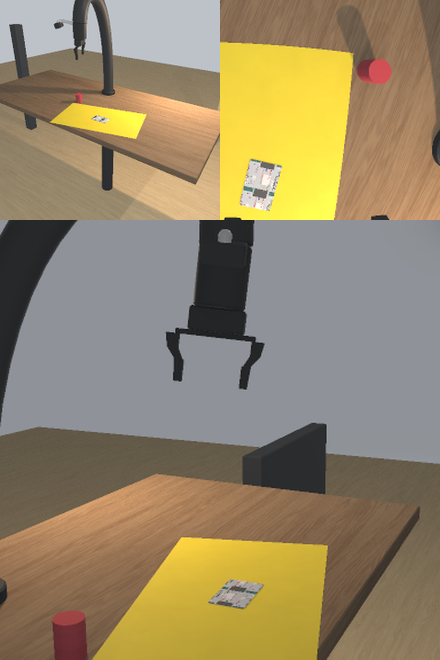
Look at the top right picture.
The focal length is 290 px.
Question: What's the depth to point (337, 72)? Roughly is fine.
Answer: 460 millimeters

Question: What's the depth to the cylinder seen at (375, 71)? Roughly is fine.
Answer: 424 millimeters

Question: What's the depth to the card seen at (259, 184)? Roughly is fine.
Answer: 451 millimeters

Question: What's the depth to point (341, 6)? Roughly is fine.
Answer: 447 millimeters

